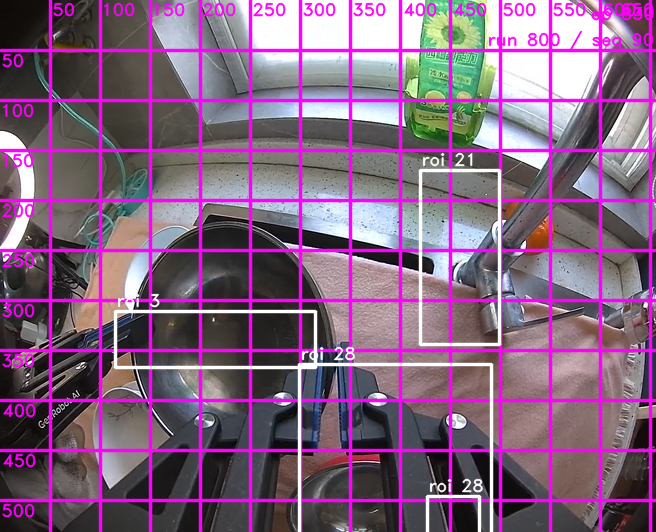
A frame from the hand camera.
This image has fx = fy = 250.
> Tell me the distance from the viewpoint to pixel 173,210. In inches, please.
15.1 inches
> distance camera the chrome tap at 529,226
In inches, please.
5.4 inches
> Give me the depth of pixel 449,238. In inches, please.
11.4 inches
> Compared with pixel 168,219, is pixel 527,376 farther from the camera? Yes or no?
no
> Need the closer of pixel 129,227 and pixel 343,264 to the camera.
pixel 343,264
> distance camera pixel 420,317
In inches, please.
8.8 inches
